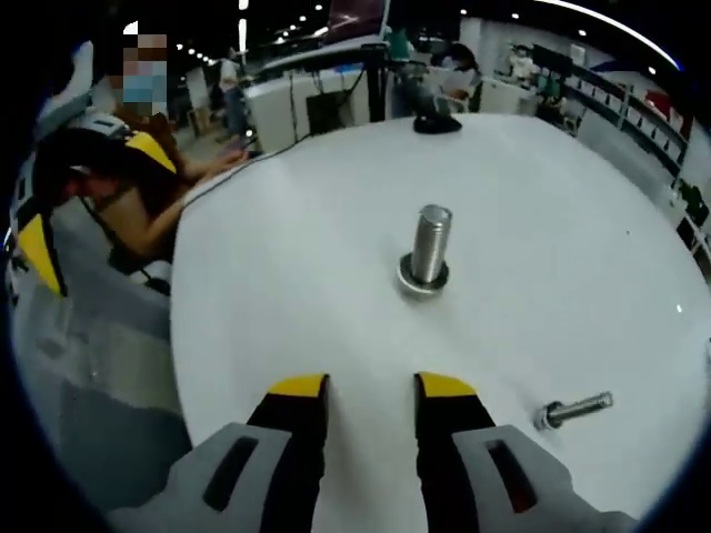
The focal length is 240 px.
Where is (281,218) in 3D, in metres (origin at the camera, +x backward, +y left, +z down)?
(-0.235, 0.087, -0.056)

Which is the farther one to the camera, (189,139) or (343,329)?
(189,139)

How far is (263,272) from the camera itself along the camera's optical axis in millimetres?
190

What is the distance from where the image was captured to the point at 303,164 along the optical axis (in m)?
0.311

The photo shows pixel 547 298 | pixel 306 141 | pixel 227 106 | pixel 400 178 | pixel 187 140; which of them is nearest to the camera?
pixel 547 298

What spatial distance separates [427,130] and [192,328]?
1.468ft

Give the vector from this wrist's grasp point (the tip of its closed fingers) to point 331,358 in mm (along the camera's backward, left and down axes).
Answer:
(-17, 24, -6)

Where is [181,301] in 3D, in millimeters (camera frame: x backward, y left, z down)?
(-177, 176, 29)

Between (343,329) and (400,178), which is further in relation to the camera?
(400,178)

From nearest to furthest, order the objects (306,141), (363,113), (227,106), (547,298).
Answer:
1. (547,298)
2. (306,141)
3. (363,113)
4. (227,106)

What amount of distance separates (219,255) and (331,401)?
179mm

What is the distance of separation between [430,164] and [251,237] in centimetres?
24.2

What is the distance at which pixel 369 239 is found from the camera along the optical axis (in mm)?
205

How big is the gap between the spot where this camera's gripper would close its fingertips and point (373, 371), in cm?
1.0

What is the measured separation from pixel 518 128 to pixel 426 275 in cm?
63.7

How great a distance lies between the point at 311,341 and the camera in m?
0.150

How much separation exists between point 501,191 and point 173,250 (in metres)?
0.651

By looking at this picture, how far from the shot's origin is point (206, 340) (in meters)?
0.152

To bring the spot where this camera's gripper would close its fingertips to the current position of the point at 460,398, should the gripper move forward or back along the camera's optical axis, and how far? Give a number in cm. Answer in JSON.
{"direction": "back", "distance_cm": 4.9}

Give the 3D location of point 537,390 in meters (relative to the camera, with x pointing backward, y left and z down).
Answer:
(-0.110, -0.116, 0.080)

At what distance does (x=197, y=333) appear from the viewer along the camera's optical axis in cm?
15.5

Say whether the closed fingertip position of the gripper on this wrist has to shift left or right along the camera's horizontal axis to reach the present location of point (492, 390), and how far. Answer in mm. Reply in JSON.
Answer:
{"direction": "right", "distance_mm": 77}

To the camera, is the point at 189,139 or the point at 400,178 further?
the point at 189,139

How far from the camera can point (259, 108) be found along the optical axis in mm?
1392

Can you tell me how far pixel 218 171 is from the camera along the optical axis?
0.420m

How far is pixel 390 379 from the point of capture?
13.1 cm

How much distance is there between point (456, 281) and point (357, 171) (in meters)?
0.193
